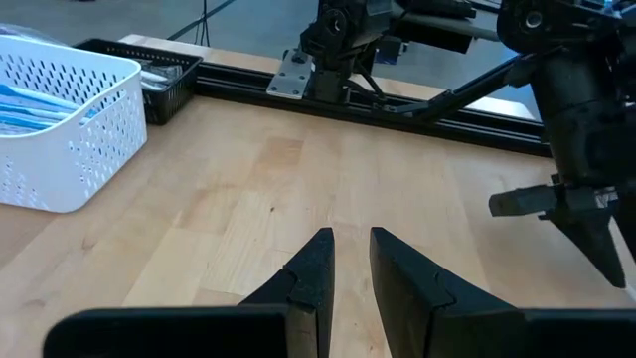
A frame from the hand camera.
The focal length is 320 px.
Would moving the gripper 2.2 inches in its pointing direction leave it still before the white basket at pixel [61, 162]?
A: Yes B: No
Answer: A
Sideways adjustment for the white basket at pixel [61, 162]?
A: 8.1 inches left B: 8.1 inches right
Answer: A
